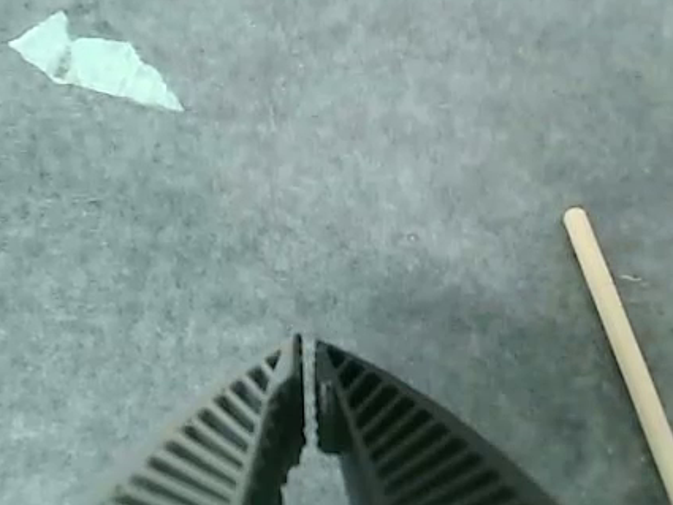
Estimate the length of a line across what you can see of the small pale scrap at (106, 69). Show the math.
Physical size: about 4.0 cm
Edge pixels: (26, 31), (181, 105)
Apparent size = sqrt((181 - 26)^2 + (105 - 31)^2) = 172 px
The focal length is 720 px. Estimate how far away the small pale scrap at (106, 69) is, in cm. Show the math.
Distance = focal length * physical size / apparent size = 720 * 4.0 / 172 = 16.7 cm
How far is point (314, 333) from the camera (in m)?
0.157
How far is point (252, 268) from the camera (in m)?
0.160
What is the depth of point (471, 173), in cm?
16.4
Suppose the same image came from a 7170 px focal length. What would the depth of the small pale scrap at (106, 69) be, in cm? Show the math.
Distance = focal length * physical size / apparent size = 7170 * 4.0 / 172 = 166.7 cm
